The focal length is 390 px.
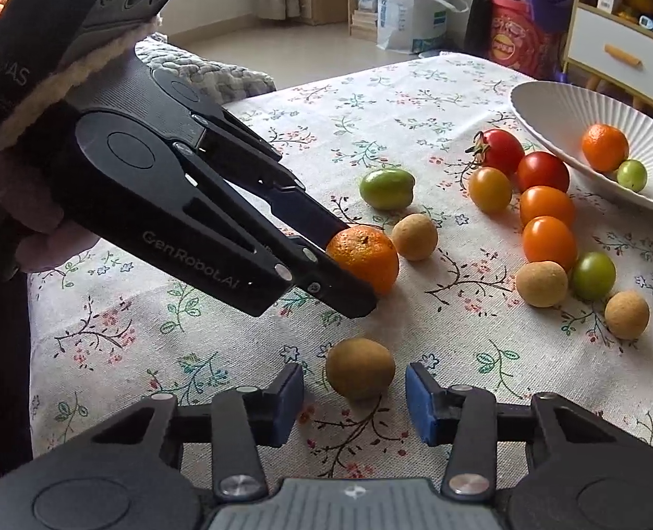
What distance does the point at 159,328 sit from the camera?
187 mm

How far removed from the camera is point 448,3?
4.319 feet

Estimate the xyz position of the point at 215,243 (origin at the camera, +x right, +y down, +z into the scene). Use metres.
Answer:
(-0.031, -0.006, 0.105)

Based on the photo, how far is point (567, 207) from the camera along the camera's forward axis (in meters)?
0.20

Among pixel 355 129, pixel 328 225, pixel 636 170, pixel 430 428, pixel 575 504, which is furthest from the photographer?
pixel 355 129

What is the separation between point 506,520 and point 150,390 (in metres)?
0.16

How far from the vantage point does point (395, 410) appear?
0.15 m

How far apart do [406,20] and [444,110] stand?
1334 mm

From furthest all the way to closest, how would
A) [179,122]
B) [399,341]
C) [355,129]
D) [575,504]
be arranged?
1. [355,129]
2. [399,341]
3. [179,122]
4. [575,504]

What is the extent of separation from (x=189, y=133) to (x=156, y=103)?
0.064 ft

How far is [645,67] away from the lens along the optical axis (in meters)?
0.70

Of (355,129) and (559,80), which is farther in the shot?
(559,80)

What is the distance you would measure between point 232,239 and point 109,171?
43 mm

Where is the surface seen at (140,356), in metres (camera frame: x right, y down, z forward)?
(-0.094, 0.045, 0.176)

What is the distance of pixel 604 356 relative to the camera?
0.16 metres

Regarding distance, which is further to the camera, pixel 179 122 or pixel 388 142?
pixel 388 142

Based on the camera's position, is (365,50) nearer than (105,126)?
No

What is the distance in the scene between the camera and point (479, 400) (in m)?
0.09

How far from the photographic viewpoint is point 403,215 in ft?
0.78

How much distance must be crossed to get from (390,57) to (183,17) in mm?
1308

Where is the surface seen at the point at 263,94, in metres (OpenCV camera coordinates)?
(-0.074, -0.195, 0.409)

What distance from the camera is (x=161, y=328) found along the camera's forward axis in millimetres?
187

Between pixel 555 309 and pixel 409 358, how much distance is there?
0.283 ft
